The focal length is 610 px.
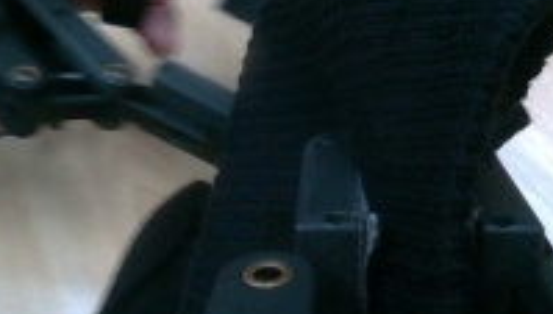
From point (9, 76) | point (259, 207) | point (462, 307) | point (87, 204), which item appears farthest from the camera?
point (87, 204)

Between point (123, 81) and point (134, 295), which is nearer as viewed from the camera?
point (123, 81)

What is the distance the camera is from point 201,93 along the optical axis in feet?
0.551

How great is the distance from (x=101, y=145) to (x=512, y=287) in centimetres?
24.0

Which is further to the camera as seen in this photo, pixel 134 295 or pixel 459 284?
pixel 134 295

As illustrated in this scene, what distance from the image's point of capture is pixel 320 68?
9.9cm

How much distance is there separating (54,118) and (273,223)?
93 millimetres

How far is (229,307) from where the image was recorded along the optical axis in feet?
0.218

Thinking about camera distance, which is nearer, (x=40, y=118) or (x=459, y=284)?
(x=459, y=284)

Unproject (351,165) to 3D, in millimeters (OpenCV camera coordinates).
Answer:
(12, 1, 91)

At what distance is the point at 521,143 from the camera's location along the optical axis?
23.7 centimetres

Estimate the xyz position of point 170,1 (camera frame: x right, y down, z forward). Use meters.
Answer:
(-0.039, -0.058, 0.230)

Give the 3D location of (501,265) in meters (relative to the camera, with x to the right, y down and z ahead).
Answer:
(0.029, 0.014, 0.075)

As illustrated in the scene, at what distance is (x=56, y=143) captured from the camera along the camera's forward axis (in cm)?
29.4

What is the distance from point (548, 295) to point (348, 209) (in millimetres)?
27

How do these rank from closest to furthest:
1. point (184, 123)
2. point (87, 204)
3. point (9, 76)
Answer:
point (9, 76)
point (184, 123)
point (87, 204)

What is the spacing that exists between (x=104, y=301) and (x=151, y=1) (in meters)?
0.114

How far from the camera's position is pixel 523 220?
0.075m

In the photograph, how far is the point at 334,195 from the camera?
83 millimetres

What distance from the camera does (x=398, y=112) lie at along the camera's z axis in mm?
85

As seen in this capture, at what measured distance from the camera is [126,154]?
11.06 inches

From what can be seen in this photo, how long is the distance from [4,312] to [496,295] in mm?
220
